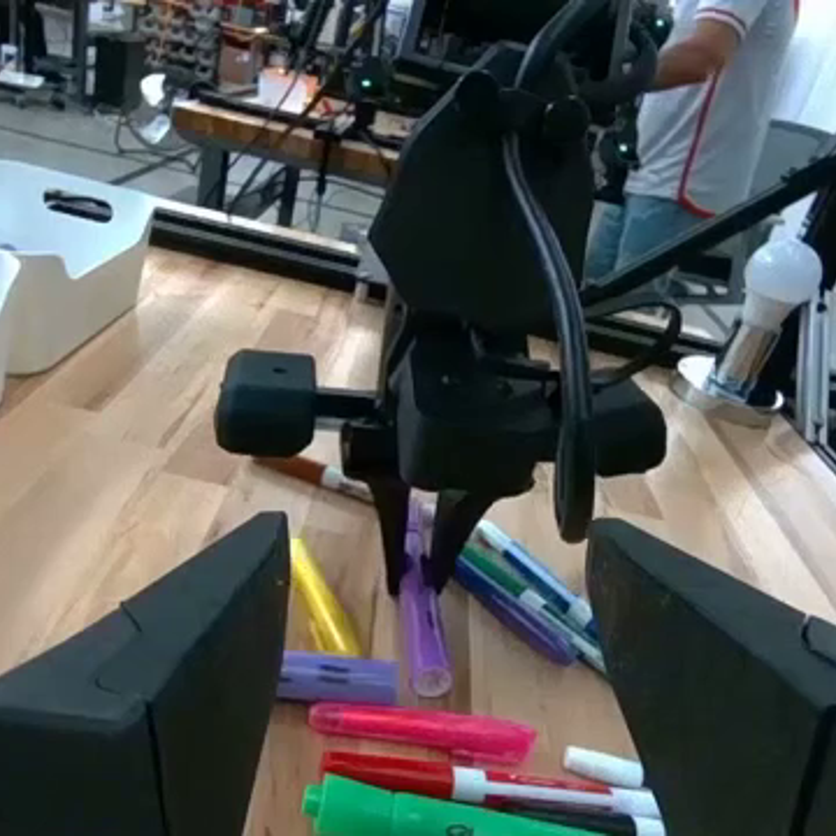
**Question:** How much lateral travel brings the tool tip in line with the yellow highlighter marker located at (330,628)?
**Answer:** 3.4 cm to the left

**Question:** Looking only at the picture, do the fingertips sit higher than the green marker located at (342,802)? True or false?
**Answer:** True

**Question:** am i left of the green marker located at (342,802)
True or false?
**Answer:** False

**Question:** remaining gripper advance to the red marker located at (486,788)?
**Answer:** 10.8 cm

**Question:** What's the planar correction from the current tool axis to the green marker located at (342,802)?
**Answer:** 2.4 cm to the left, 14.2 cm down

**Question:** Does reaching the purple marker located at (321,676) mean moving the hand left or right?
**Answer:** Left

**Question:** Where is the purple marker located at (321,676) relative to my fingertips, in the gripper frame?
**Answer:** 3.5 cm to the left, 13.4 cm down, 14.2 cm forward

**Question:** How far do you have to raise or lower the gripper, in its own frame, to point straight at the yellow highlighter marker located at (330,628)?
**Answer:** 13.5 cm down

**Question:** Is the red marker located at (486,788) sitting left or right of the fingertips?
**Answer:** Right

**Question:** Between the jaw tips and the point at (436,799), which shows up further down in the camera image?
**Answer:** The point at (436,799)

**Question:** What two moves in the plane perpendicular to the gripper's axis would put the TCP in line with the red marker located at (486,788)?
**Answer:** 2.5 cm to the right, 15.6 cm down

